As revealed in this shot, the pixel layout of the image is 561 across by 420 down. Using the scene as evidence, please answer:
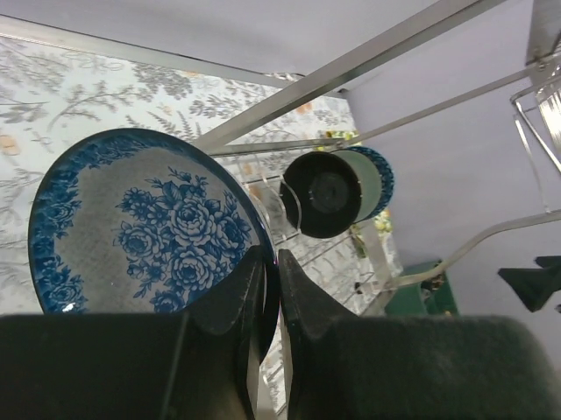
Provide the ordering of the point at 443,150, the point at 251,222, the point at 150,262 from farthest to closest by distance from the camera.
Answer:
the point at 443,150
the point at 150,262
the point at 251,222

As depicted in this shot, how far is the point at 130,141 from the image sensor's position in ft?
0.482

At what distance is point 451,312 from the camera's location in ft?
2.747

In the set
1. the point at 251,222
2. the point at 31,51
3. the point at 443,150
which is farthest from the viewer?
the point at 443,150

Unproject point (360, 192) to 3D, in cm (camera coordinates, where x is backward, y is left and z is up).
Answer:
(-42.0, -10.6, 2.6)

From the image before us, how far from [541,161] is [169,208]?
805mm

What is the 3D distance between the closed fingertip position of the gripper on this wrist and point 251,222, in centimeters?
1.6

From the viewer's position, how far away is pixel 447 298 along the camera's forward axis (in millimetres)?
842

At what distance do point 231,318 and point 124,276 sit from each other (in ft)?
0.382

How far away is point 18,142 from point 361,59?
27.1 centimetres

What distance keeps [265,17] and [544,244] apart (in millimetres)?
719

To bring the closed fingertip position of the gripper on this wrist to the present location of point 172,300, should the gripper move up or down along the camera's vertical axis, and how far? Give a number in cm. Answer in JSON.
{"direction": "down", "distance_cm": 2.5}

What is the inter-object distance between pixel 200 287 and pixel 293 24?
466mm

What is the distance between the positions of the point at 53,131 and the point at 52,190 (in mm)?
182

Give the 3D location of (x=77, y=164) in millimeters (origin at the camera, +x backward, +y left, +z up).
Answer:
(-152, 87, 22)

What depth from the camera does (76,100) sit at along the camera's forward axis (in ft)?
1.056

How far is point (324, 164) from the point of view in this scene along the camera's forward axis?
17.78 inches

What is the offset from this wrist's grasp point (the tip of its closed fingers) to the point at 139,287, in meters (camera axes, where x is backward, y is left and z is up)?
(-0.021, 0.065, -0.019)

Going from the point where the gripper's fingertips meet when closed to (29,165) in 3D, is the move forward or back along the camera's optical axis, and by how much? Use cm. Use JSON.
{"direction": "forward", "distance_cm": 12.7}

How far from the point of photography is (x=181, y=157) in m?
0.149

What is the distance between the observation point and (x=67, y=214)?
0.526 feet

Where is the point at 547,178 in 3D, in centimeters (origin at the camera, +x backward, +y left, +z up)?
(-69.3, -55.9, 7.2)

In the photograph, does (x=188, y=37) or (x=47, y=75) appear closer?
(x=47, y=75)

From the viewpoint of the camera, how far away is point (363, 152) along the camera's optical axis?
1.652 feet

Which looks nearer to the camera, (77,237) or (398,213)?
(77,237)

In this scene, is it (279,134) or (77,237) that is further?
(279,134)

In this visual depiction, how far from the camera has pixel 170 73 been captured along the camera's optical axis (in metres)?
0.423
